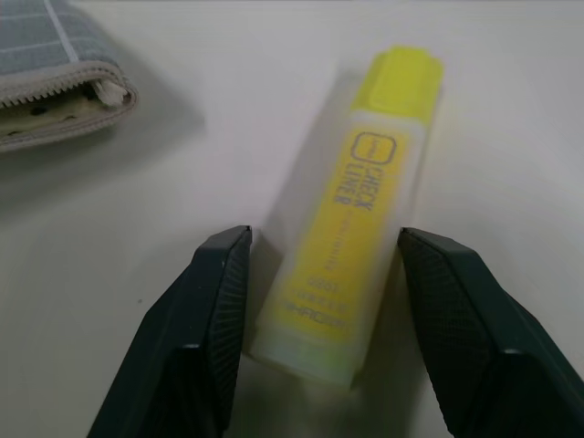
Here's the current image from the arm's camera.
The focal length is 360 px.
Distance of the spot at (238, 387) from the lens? About 3 inches
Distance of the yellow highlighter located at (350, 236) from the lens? About 4 inches
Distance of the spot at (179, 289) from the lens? About 3 inches
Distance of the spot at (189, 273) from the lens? About 3 inches
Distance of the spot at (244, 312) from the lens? About 4 inches
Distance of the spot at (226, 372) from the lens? About 3 inches
